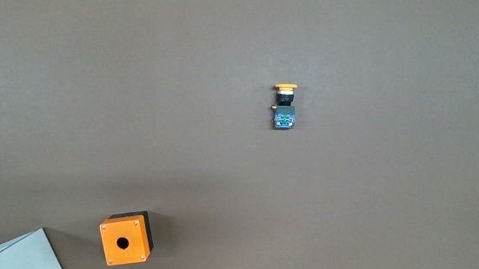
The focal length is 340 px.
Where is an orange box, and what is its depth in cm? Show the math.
Pixel: (126, 234)
Opposite edges: (122, 214), (130, 263)
Size in the image = sqrt((130 - 122)^2 + (263 - 214)^2) = 50 px
Physical size: about 8.8 cm
Depth = focal length * physical size / size in the image = 340 * 8.8 / 50 = 59.8 cm
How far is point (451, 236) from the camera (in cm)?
63.8
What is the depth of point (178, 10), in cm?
59.0
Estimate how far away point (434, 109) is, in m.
0.604
